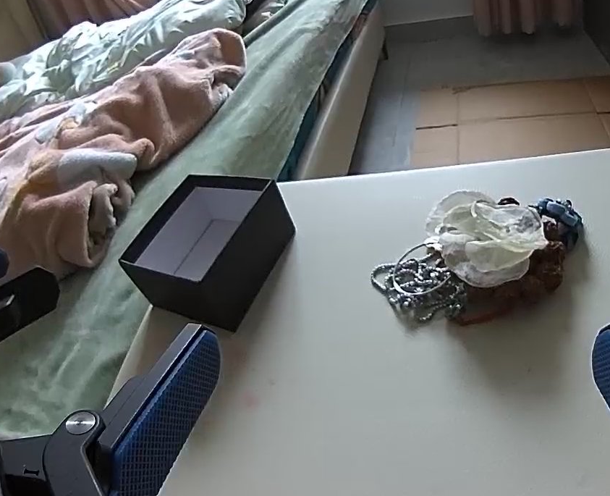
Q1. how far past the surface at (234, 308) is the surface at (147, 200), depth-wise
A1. Estimated 19.0 centimeters.

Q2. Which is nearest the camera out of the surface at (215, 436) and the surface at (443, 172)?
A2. That's the surface at (215, 436).

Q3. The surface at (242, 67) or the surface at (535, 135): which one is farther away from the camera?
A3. The surface at (535, 135) is further.

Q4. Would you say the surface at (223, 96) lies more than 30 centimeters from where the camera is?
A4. yes

